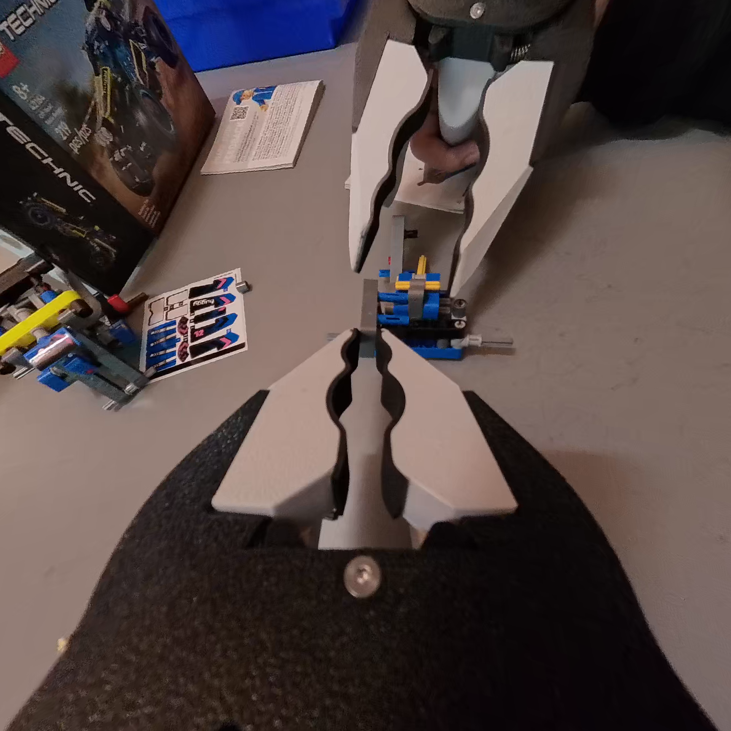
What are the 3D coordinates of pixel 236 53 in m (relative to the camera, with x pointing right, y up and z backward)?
(-0.163, 0.395, -0.389)

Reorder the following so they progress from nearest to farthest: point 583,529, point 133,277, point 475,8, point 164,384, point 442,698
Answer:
point 442,698 → point 583,529 → point 475,8 → point 164,384 → point 133,277

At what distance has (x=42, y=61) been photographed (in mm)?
197

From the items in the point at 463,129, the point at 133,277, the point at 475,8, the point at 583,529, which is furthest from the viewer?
the point at 133,277

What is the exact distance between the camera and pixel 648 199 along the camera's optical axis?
7.87 inches

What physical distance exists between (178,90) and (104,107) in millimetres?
98

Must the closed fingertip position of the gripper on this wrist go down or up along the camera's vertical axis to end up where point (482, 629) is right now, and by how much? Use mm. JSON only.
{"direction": "down", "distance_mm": 53}

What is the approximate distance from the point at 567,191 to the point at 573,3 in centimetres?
10.9

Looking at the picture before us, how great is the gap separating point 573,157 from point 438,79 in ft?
0.422

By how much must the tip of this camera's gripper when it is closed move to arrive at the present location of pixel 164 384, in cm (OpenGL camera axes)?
(-14.1, -2.8, -6.2)

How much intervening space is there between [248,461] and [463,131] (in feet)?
0.684

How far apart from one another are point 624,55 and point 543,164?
6.7cm

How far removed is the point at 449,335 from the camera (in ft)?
0.552

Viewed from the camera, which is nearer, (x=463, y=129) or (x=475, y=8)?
(x=475, y=8)

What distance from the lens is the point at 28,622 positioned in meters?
0.166

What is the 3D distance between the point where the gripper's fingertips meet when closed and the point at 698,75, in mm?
277

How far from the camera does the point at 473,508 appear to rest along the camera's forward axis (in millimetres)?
64

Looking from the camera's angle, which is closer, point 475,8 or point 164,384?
point 475,8

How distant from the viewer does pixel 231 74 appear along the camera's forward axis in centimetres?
39.5

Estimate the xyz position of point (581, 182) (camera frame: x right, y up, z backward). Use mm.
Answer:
(152, 129, -216)

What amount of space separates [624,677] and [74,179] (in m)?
0.345

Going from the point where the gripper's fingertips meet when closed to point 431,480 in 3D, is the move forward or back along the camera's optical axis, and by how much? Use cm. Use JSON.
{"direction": "back", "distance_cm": 8.3}

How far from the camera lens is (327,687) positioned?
39mm

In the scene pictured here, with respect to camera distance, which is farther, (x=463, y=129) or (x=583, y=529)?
(x=463, y=129)

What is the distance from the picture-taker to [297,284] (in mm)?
229

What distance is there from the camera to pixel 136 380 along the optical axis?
21.1cm

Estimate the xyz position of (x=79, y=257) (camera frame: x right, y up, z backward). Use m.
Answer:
(-0.212, 0.080, -0.227)
